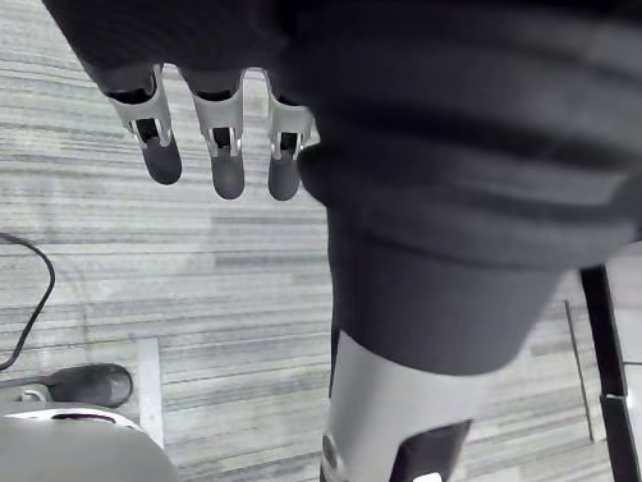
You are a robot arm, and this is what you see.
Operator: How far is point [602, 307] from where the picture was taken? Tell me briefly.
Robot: Depth: 40.1 inches.
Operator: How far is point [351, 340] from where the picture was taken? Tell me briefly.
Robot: Depth: 2.7 inches.
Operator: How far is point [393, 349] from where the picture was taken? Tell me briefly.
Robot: Depth: 2.5 inches.
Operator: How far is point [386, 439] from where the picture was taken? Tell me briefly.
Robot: Depth: 2.8 inches.
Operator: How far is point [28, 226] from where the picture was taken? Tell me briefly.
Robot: Depth: 20.0 inches.
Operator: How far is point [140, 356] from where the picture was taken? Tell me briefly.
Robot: Depth: 21.1 inches.
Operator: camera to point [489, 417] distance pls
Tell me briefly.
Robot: About 31.9 inches from the camera.
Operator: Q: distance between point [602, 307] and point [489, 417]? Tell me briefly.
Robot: It's about 18.4 inches.
